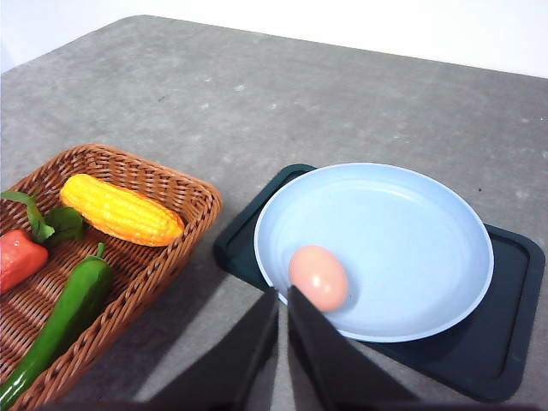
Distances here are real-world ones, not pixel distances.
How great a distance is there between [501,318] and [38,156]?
54.6cm

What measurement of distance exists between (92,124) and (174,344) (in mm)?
379

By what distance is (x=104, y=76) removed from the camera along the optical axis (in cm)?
66.3

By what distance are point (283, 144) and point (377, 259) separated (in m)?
0.21

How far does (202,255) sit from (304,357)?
0.30 metres

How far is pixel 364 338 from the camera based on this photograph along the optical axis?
0.28m

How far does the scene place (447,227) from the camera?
35.9 cm

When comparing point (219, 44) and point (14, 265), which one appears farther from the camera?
point (219, 44)

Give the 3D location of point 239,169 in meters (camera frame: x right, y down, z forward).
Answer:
(-0.050, -0.041, 0.462)

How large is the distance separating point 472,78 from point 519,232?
316 millimetres

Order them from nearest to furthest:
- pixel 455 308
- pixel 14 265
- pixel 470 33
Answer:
pixel 455 308 → pixel 14 265 → pixel 470 33

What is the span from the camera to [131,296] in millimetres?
272

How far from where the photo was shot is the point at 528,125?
496 mm

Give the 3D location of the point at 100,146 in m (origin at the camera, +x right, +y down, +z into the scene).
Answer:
(-0.186, -0.060, 0.401)

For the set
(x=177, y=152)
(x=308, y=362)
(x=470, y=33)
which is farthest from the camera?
(x=470, y=33)

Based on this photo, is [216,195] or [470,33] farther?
[470,33]

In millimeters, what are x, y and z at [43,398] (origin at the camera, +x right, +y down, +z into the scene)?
(-138, 113, 225)

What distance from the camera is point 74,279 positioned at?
0.999ft

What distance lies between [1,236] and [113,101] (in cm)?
32.5

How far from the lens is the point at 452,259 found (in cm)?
33.8

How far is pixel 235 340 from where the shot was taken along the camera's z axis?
0.09 metres

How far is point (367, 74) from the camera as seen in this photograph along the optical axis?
61.9cm

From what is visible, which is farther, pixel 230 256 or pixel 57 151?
pixel 57 151
